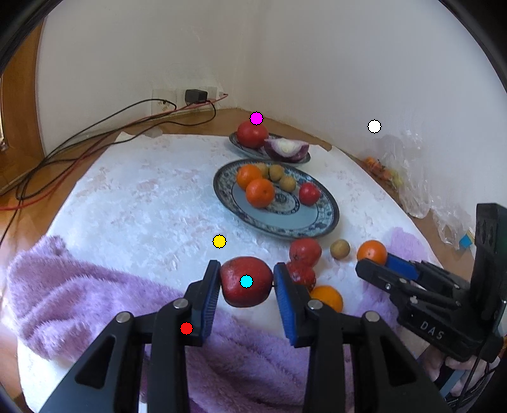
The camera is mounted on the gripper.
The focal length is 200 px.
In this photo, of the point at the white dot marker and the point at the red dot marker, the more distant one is the point at the white dot marker.
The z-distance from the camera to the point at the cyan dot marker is 10.2 cm.
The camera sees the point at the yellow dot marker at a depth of 19.6 cm.
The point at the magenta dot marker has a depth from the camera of 65.3 cm.
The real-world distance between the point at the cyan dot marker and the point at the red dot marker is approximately 4.4 cm.
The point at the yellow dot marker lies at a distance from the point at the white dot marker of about 64.0 cm.
